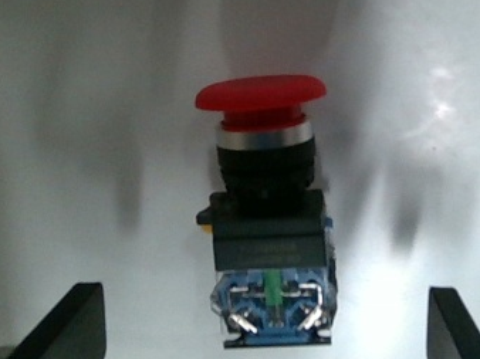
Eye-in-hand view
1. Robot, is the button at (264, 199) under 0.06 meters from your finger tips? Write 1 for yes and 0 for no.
1
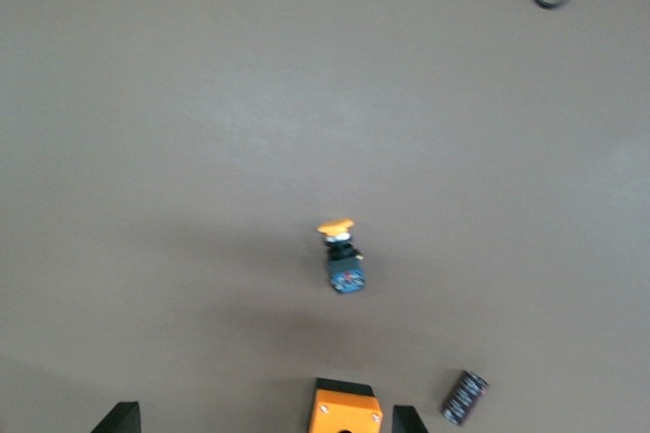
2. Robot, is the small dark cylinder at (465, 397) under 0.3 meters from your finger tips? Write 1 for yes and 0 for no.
0
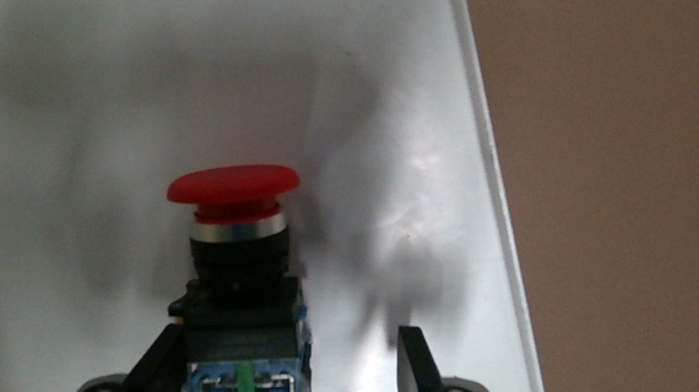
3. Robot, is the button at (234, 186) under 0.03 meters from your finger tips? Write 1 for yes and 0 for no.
0
